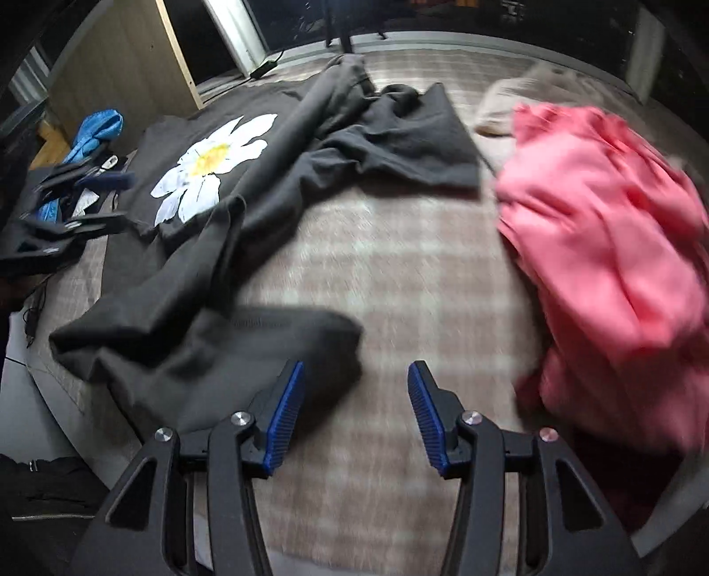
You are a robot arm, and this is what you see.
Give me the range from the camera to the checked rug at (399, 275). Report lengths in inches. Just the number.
6.2
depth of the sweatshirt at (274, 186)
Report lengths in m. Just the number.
0.184
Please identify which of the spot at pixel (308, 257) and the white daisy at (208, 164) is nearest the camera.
spot at pixel (308, 257)
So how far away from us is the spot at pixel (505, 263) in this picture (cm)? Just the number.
14.3
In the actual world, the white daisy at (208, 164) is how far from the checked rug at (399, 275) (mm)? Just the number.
230
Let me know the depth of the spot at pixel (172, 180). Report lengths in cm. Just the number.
24.1
